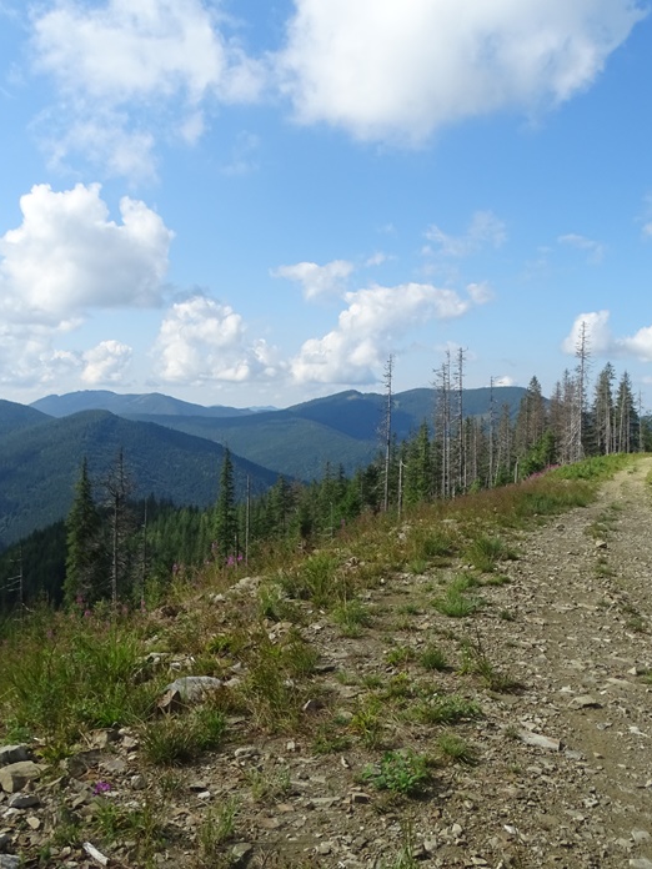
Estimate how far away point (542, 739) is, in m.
5.10
